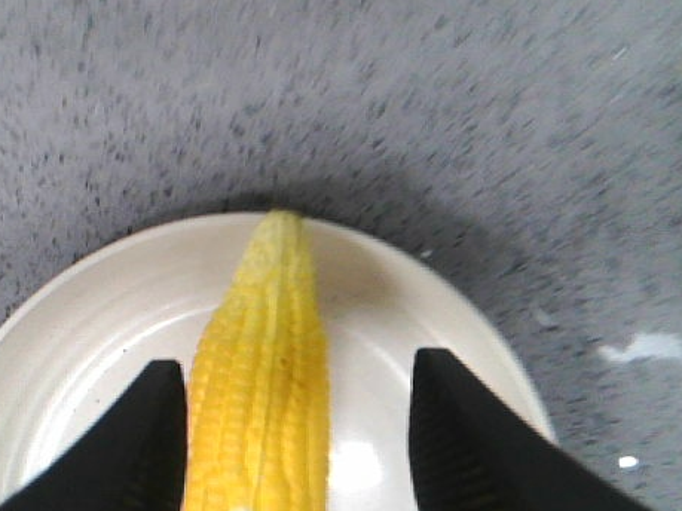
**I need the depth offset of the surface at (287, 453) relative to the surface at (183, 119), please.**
-2.6 inches

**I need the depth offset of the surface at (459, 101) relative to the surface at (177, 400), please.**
6.0 inches

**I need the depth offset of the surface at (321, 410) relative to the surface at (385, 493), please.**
-2.1 inches

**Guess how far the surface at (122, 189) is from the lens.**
9.6 inches

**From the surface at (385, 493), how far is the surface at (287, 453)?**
3.0 inches

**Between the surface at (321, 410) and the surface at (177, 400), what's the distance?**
3.5 inches

